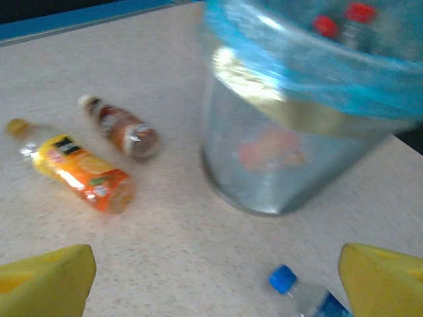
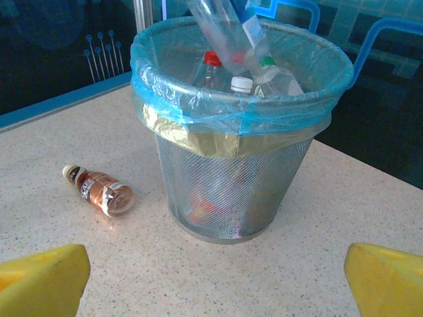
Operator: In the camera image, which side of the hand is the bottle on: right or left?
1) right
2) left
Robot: 2
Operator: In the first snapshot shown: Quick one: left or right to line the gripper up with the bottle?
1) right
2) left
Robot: 2
